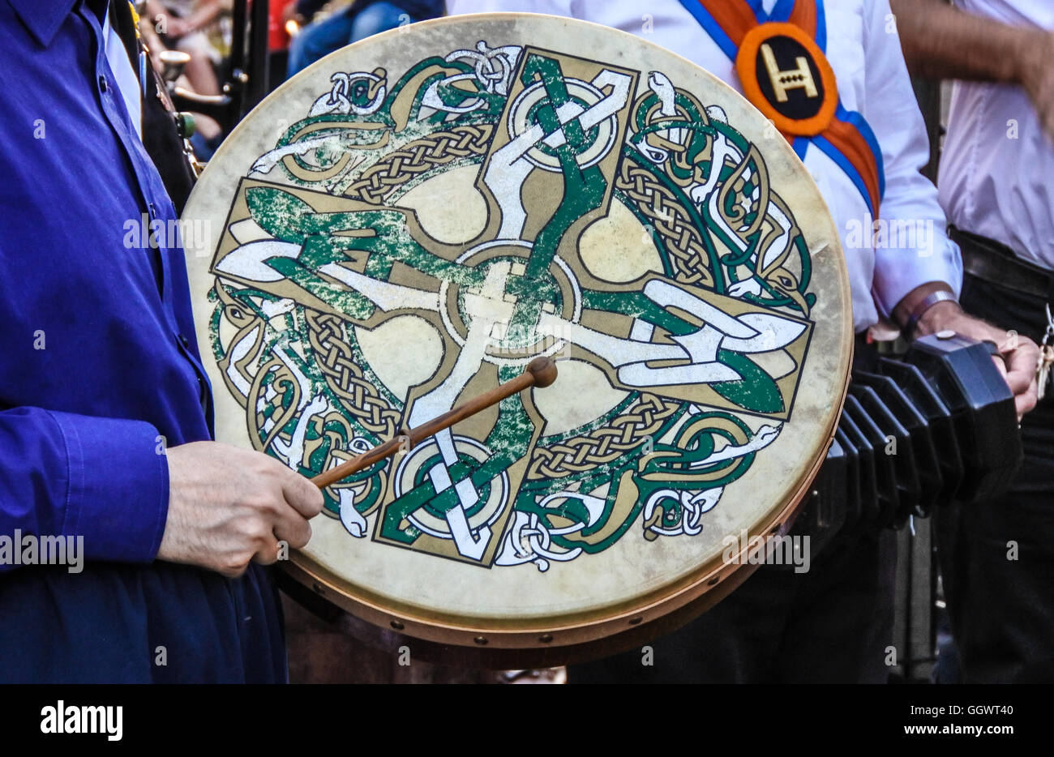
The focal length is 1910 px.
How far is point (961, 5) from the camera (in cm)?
168.7
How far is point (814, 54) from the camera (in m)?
1.494
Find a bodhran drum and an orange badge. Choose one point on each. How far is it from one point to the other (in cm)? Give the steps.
Bodhran drum: pixel (510, 272), depth: about 127.3 cm
Orange badge: pixel (787, 78), depth: about 147.3 cm
Offset in the image plane: about 26.6 cm
Depth offset = 147.3 - 127.3 = 20.0 cm
Straight-line distance = sqrt(offset in the image plane^2 + depth offset^2) = sqrt(26.6^2 + 20.0^2) = 33.3 cm
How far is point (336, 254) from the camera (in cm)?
126.8
